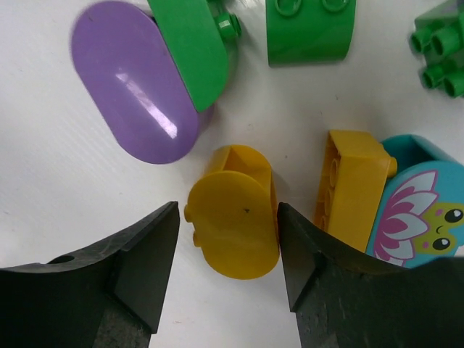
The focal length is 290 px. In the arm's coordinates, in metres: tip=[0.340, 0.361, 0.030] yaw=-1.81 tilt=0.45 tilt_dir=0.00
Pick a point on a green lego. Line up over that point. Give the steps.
Green lego: pixel (308, 30)
Spot straight below the gripper: (227, 208)
Offset right in the image ≈ 0.032 m
Offset up in the image ≈ 0.084 m
Image right, in the arm's axes = (cos(yaw), sin(yaw)) = (cos(-1.81), sin(-1.81)) = (-0.237, -0.972)
Image up, in the arm's axes = (-sin(yaw), cos(yaw)) = (0.972, -0.237)
Move = offset right * image right + offset up * image up = 0.032 * (-0.237, -0.972) + 0.084 * (0.972, -0.237) = (0.074, -0.051) m
New position = tip + move = (0.340, 0.361) + (0.074, -0.051) = (0.414, 0.310) m
Distance to move = sqrt(0.074^2 + (-0.051)^2) = 0.090 m
Lined up already (within 0.02 m)? 0.090 >= 0.02, so no
